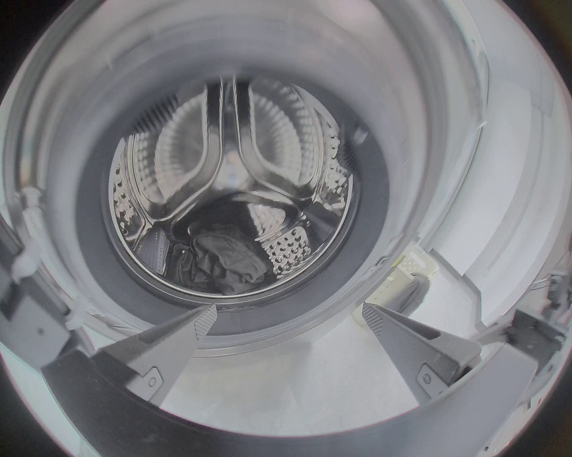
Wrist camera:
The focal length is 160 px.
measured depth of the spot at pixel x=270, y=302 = 0.263 meters.
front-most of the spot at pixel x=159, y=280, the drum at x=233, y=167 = The spot at pixel x=159, y=280.
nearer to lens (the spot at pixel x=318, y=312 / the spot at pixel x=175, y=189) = The spot at pixel x=318, y=312.
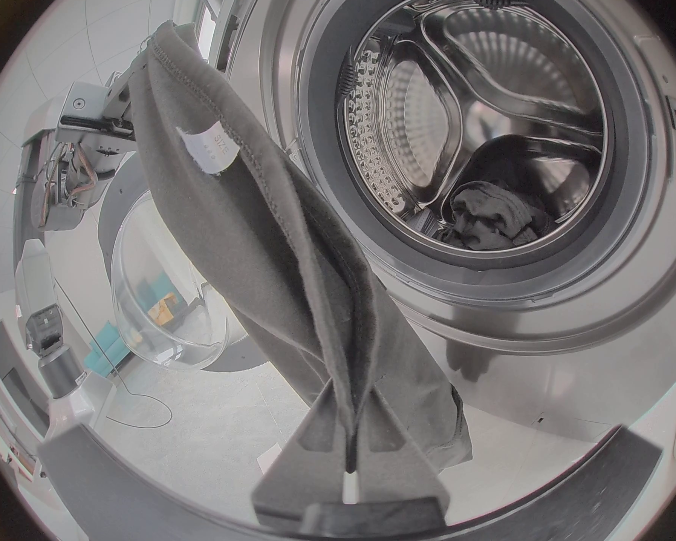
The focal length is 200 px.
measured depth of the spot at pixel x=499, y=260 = 0.186 meters.
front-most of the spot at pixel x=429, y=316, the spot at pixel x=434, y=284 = The spot at pixel x=434, y=284.
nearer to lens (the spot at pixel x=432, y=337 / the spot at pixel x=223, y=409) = The spot at pixel x=432, y=337.
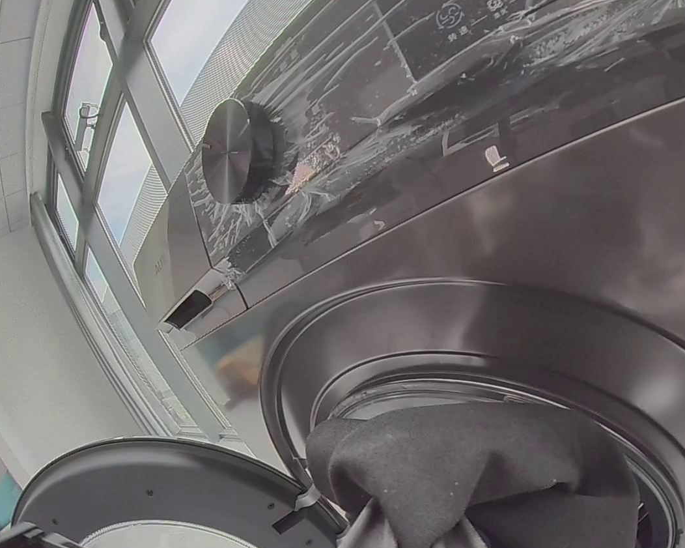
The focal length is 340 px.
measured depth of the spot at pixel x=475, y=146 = 0.122 meters.
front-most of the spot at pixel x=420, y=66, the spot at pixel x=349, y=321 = The spot at pixel x=420, y=66.
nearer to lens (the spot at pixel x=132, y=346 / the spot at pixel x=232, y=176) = The spot at pixel x=232, y=176.
